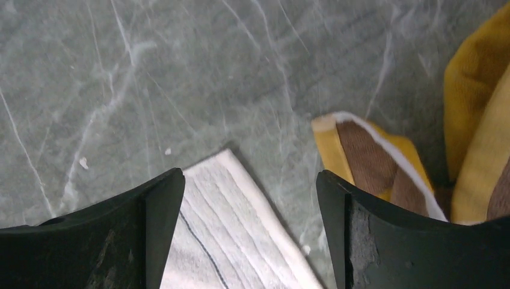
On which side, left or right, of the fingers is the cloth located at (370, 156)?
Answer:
Right
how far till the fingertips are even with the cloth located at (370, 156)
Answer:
Around 2.5cm
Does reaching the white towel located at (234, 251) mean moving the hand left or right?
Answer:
Left
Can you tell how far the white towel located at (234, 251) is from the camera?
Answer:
Around 21.8cm
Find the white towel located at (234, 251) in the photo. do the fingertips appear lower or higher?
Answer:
Higher
